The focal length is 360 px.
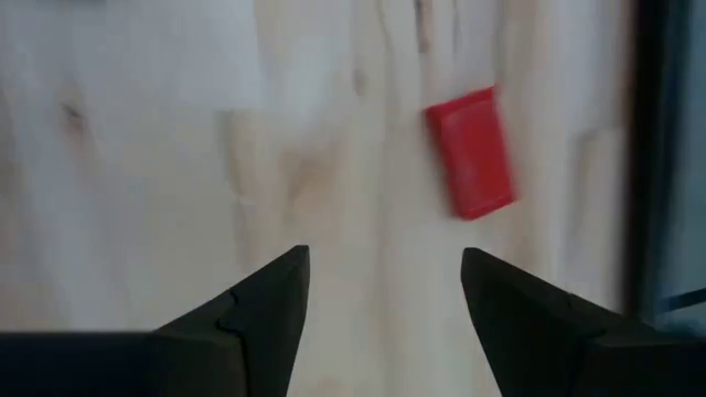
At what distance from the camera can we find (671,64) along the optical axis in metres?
0.216

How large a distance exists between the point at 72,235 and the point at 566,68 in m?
0.266

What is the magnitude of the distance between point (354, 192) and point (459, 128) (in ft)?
0.200

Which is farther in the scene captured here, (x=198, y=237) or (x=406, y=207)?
(x=406, y=207)

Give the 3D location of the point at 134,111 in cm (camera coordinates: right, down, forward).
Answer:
(-9.0, -3.6, 14.5)

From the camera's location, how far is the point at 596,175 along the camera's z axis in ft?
0.752

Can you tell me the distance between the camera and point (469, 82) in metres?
0.191

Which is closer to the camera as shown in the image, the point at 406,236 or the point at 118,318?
the point at 118,318

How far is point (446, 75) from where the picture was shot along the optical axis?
18.7 centimetres

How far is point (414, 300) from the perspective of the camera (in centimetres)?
19.9

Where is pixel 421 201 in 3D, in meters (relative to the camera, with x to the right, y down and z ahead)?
(0.037, 0.000, 0.192)

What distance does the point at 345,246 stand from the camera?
18.2 centimetres

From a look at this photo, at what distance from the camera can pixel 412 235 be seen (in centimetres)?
19.3

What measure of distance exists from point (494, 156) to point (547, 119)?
56 mm

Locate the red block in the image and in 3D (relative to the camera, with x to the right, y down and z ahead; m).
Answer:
[473,152], at (0.061, -0.024, 0.180)

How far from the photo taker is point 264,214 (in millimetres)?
167

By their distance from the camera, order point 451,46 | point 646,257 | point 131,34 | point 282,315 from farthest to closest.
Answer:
point 646,257
point 451,46
point 131,34
point 282,315
